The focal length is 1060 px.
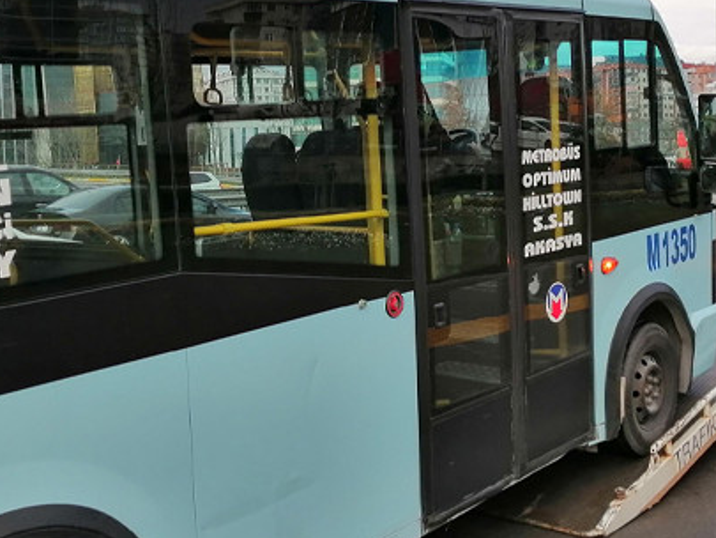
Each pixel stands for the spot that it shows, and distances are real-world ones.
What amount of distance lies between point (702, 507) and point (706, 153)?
227cm

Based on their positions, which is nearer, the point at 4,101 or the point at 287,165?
the point at 4,101

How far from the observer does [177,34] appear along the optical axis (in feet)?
11.3

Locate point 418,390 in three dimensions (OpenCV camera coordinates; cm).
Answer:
(25, 50, 437)

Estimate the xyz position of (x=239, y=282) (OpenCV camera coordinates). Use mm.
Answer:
(-401, 45, 3625)

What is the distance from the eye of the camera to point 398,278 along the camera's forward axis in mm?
4278

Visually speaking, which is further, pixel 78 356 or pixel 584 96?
pixel 584 96

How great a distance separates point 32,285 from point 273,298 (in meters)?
0.93

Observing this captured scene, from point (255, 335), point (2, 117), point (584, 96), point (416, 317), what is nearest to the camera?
point (2, 117)

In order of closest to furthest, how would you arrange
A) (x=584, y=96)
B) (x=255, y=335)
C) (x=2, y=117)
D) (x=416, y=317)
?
(x=2, y=117) → (x=255, y=335) → (x=416, y=317) → (x=584, y=96)

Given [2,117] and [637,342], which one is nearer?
[2,117]

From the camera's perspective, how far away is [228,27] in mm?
3630

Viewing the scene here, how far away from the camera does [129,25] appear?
331 cm

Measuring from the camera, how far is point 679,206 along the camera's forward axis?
6372 millimetres

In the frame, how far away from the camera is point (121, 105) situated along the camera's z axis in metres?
3.29

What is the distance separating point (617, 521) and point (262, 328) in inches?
100

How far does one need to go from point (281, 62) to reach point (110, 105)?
0.79 m

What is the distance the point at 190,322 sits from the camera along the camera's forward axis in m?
3.44

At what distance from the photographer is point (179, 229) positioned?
3436mm

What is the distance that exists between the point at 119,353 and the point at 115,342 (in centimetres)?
3

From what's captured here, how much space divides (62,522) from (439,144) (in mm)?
2265

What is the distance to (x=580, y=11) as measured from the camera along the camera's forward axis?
5.49 metres

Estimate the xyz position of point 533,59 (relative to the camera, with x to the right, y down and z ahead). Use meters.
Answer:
(0.84, -1.00, 5.09)
